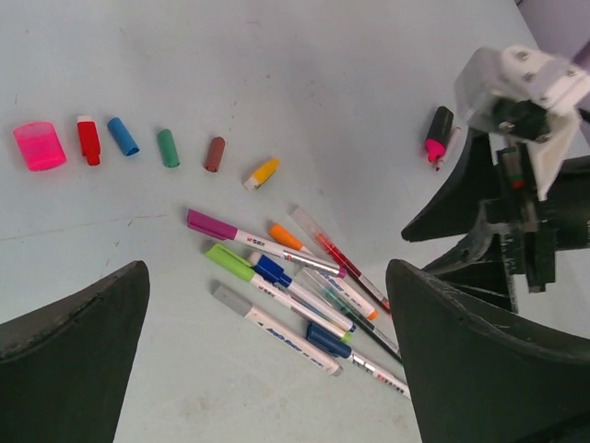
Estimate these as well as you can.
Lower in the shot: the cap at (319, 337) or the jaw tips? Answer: the cap at (319, 337)
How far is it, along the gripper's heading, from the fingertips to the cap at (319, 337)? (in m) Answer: 0.051
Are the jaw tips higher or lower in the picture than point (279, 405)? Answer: higher
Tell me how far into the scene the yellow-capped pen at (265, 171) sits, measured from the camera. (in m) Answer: 0.353
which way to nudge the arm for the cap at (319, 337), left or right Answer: right
